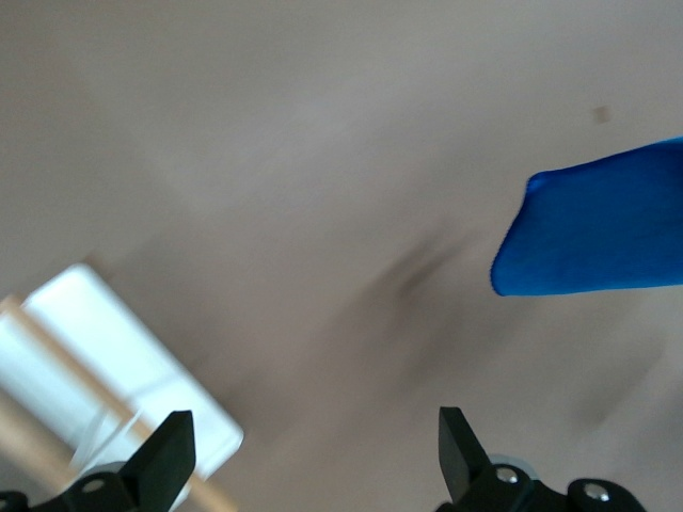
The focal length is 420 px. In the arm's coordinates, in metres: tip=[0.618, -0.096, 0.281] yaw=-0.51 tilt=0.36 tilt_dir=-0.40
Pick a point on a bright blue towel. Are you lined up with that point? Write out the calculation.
Bright blue towel: at (599, 224)
Where the gripper would land: (239, 309)
Offset right in the image: about 0.235 m
Offset up in the image: about 0.079 m
Image right, in the arm's axes = (cos(yaw), sin(yaw)) = (cos(-0.51), sin(-0.51)) = (0.873, -0.488)
Image up, in the arm's axes = (-sin(yaw), cos(yaw)) = (0.488, 0.873)
Move = offset right * image right + offset up * image up = 0.235 * (0.873, -0.488) + 0.079 * (0.488, 0.873) = (0.244, -0.046) m
New position = tip + move = (0.618, -0.096) + (0.244, -0.046) = (0.862, -0.142) m
Length of the move = sqrt(0.244^2 + (-0.046)^2) = 0.248 m
Lined up (within 0.02 m)? 0.248 >= 0.02, so no
